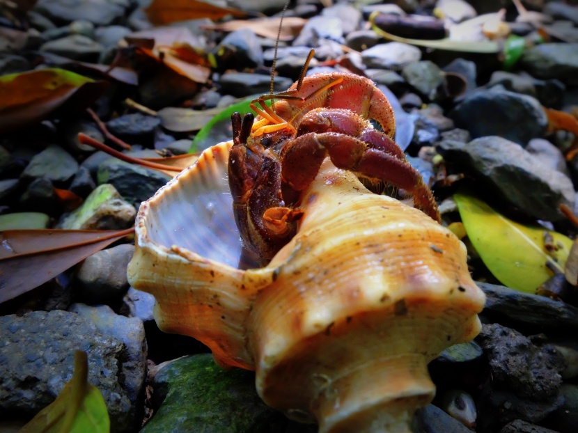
[request] Compute the norm of the vector from the green leaf seen at (x=510, y=246) to the dark wet rock seen at (x=513, y=175). A rough figure will do.
[reply] 0.02 metres
[request] What's the distance to point (x=356, y=278) from the camera position? A rough figure will do.
[reply] 0.10 metres
[request] Quick one: depth of the mossy green rock seen at (x=101, y=211)? A rough figure will do.
[reply] 0.16 metres
[request] Depth reading at the dark wet rock seen at (x=513, y=175)? A rough figure will do.
[reply] 0.17 metres
[request] Find which of the green leaf seen at (x=510, y=246) and point (x=241, y=198) lies farther from the camera.
[reply] The green leaf seen at (x=510, y=246)
[request] camera distance: point (x=163, y=216) less than point (x=387, y=211)?
[reply] Nope
[request] Now find how far point (x=356, y=278) is from the mossy green rock seen at (x=101, y=211). A rough figure will do.
[reply] 0.09 metres
[request] How far are point (x=241, y=198) and point (x=163, y=216) from each other? A rough figure will do.
[reply] 0.02 metres
